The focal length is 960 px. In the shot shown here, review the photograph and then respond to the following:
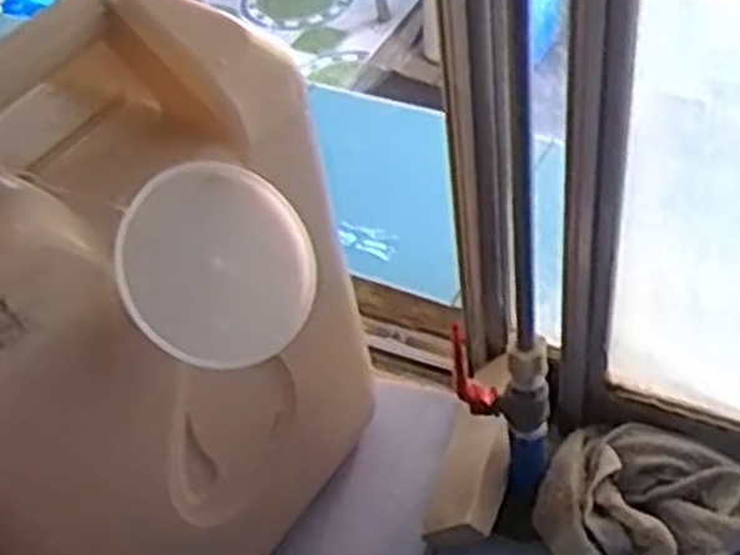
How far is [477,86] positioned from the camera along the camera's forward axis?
632 millimetres

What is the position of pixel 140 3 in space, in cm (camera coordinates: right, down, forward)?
(-12.5, -15.2, 56.1)

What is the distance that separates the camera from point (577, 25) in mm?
521

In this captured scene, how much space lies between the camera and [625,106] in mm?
567

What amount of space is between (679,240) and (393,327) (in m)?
0.369

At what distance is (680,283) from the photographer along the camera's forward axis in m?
0.643

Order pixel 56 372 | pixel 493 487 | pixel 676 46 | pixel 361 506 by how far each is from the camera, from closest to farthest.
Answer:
1. pixel 56 372
2. pixel 676 46
3. pixel 493 487
4. pixel 361 506

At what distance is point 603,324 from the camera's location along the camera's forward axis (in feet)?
2.287

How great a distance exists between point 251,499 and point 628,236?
12.74 inches

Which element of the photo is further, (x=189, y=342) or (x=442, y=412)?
(x=442, y=412)

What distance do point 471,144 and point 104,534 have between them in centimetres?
34.4

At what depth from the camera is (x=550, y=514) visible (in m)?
0.702

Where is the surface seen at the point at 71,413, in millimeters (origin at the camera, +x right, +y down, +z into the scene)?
(-150, 70, 507)

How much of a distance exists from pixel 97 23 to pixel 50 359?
7.58 inches

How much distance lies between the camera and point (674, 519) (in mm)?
707

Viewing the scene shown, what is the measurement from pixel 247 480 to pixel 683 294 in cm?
33.0

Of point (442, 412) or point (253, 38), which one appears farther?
point (442, 412)

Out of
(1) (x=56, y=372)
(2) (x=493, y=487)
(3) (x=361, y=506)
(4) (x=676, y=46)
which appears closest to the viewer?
(1) (x=56, y=372)

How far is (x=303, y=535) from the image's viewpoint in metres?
0.786

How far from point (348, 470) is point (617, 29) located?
1.462 feet

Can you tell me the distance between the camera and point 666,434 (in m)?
0.726

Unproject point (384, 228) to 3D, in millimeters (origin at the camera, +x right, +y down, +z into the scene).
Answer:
(24, -66, 1323)
